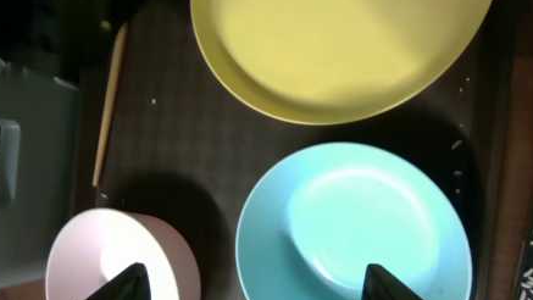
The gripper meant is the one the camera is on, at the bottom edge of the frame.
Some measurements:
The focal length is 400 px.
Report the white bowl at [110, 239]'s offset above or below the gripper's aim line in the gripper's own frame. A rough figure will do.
12 centimetres down.
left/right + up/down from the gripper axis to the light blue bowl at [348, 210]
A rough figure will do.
6 centimetres right and 6 centimetres down.
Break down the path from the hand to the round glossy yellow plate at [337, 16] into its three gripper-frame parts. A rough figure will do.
5 centimetres right, 5 centimetres up and 19 centimetres forward.
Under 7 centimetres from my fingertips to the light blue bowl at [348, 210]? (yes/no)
No.
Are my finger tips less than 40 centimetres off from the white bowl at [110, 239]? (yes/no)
Yes.
